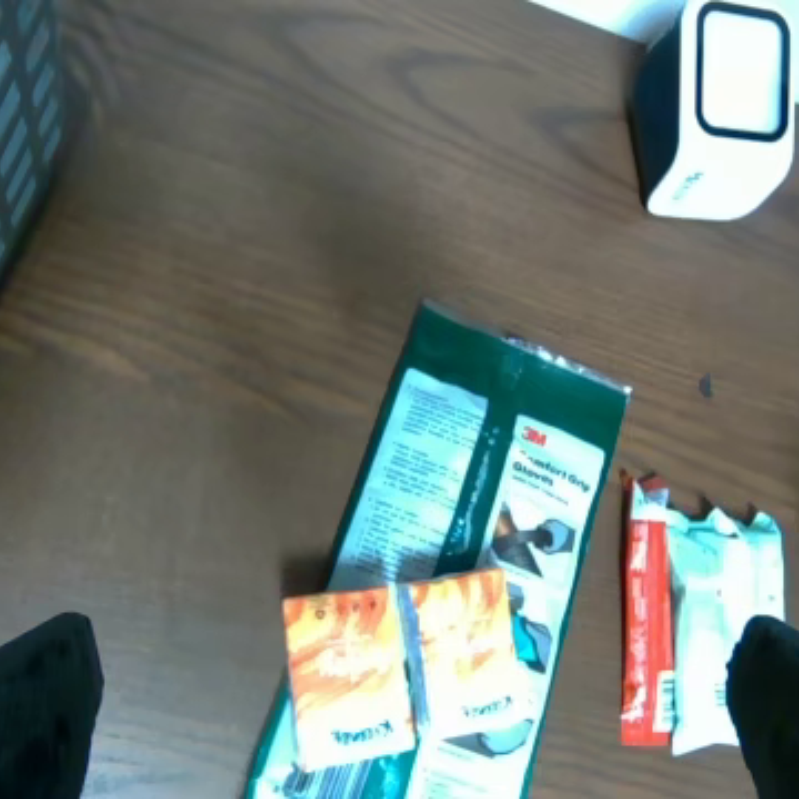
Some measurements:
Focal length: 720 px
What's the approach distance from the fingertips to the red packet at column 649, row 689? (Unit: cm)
21.5 cm or so.

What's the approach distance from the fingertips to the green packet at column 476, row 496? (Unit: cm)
26.7 cm or so.

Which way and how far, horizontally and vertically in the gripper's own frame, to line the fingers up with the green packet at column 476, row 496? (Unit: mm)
You'd move 36 mm to the right and 152 mm down.

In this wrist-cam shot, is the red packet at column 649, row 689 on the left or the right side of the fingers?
Right, that's it.

